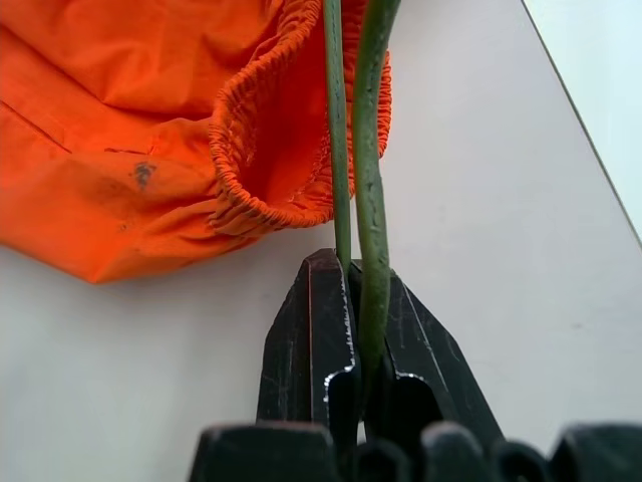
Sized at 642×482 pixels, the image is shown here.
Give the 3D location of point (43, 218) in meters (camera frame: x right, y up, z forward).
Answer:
(-0.082, 0.006, 0.117)

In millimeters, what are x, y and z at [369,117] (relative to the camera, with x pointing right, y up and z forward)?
(8, 19, 62)

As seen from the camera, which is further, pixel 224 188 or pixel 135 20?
pixel 135 20

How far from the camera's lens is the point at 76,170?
0.388ft

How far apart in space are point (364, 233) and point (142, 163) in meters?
0.085

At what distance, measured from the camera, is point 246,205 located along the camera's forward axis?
0.275 feet

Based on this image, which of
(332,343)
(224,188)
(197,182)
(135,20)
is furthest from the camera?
(135,20)

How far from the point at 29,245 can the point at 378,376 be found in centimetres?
11.0

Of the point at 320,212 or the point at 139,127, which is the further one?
the point at 139,127

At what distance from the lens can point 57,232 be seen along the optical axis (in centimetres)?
11.7

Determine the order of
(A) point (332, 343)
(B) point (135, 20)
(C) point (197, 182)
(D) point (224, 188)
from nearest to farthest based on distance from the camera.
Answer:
(A) point (332, 343), (D) point (224, 188), (C) point (197, 182), (B) point (135, 20)

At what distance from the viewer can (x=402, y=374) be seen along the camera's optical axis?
58mm

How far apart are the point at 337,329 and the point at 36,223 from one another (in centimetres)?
10.3

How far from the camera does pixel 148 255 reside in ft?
0.354

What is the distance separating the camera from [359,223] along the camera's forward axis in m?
0.063

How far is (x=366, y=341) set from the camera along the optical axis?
6.4 cm

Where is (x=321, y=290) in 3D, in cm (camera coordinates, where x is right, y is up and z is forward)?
(0.1, -0.9, 7.1)

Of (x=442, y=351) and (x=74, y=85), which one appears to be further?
(x=74, y=85)

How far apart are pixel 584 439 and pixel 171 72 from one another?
15.8 cm

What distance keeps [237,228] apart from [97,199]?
0.172 ft

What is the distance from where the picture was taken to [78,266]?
11.5 cm

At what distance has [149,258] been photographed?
108 millimetres

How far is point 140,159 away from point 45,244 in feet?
0.122
